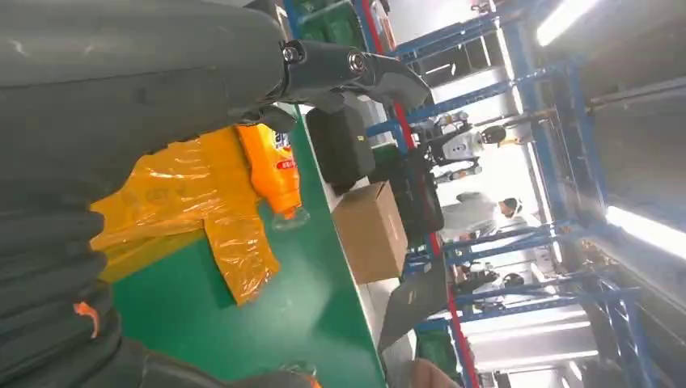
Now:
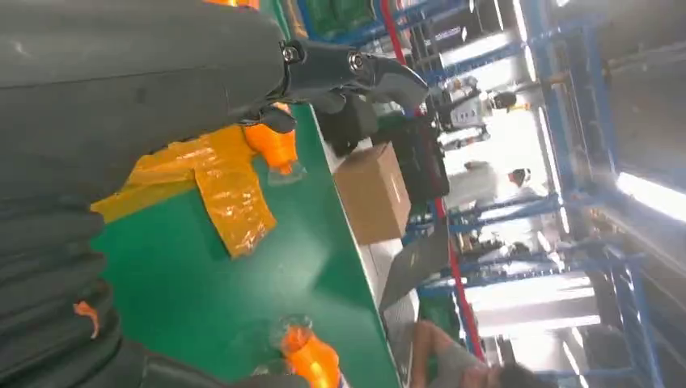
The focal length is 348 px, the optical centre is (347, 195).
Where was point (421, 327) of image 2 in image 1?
[419, 366]
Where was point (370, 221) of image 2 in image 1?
[368, 259]
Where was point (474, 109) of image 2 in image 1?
[465, 143]
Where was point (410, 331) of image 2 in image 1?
[408, 370]
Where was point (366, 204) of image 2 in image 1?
[364, 243]
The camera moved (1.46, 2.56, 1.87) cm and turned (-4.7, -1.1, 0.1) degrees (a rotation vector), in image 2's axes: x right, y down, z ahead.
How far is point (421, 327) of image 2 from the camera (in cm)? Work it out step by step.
In image 1: (419, 366)
Lens distortion: small
Corrected for the turn = (419, 366) rotated by (4.7, 1.1, -0.1) degrees = (424, 332)
Parallax in y = 332 - 327 = 5 px, too small to triangulate
Depth by eye ≈ 109.5 cm
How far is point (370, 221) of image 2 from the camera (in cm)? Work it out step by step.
In image 1: (368, 259)
Lens distortion: small
Corrected for the turn = (368, 259) rotated by (4.7, 1.1, -0.1) degrees = (375, 230)
Parallax in y = 230 - 221 = 9 px, too small to triangulate
Depth by eye ≈ 84.4 cm
